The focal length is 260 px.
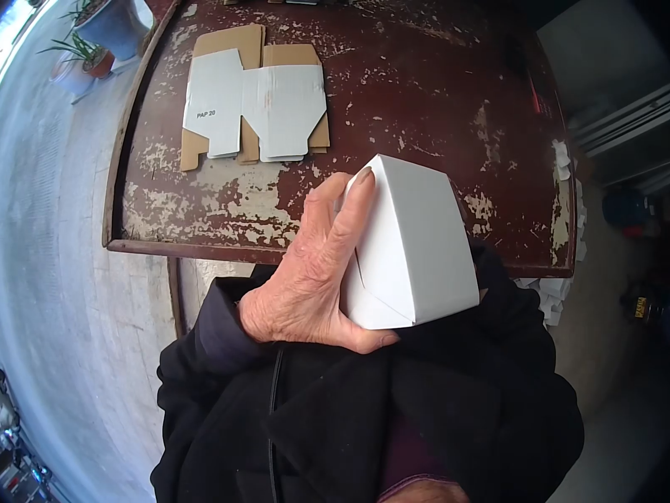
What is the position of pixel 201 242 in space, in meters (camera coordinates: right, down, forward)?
(-0.175, -0.012, 0.307)

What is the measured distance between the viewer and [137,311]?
105.0 cm

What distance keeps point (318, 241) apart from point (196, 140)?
242mm

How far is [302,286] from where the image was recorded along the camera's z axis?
189mm

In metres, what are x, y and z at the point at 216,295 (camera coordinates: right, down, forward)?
(-0.111, 0.041, 0.222)

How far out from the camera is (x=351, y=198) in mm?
162

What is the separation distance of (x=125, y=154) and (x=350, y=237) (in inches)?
14.49

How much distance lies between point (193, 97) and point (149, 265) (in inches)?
35.77

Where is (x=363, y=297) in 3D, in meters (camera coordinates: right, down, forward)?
(0.021, 0.034, 0.189)

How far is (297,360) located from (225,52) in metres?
0.428

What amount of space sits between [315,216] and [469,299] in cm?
13.5

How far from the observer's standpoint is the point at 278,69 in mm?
291

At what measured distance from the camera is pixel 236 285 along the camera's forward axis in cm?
24.1

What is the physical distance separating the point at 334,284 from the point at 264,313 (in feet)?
0.214

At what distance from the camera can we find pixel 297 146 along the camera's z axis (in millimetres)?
302

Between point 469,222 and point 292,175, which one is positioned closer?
point 292,175

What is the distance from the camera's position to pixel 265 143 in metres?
0.299

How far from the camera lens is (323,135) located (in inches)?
12.26

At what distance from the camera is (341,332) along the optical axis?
7.33 inches

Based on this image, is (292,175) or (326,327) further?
(292,175)
